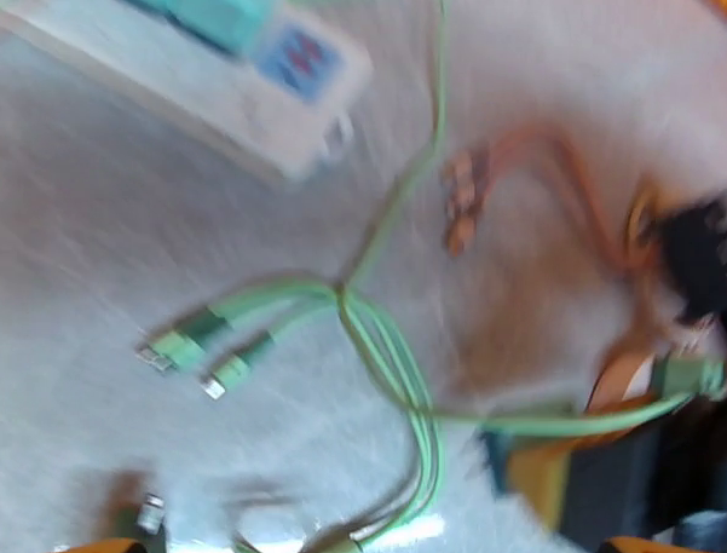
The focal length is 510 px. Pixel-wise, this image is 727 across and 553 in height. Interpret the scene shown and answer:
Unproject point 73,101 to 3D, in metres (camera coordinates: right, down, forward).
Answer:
(-0.139, -0.087, 0.204)

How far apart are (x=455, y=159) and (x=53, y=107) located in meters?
0.218

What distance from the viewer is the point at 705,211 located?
0.156 m

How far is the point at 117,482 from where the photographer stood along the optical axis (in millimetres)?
197

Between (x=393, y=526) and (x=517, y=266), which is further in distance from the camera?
(x=517, y=266)

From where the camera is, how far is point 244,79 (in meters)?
0.208

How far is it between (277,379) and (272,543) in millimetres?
83

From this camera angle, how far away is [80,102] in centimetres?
20.6

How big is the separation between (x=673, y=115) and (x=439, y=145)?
0.286m

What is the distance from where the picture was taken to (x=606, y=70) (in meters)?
0.356

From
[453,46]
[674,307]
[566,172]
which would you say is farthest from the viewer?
[674,307]

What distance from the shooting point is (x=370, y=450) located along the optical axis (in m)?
0.247

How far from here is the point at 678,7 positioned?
17.61 inches

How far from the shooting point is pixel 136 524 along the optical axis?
0.191 m

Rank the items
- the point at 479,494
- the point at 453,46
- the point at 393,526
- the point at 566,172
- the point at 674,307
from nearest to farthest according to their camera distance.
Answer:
the point at 393,526, the point at 479,494, the point at 453,46, the point at 566,172, the point at 674,307

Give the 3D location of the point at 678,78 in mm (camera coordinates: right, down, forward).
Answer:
(319, -210, 412)

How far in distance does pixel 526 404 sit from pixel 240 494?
0.569ft

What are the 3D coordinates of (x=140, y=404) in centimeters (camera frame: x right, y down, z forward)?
(-9.9, 5.6, 20.7)

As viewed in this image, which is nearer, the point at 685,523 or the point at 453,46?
the point at 685,523

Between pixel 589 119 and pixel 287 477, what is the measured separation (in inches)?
12.40

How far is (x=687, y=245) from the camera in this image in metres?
0.160

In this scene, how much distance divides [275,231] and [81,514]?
0.165 m

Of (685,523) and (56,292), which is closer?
(685,523)
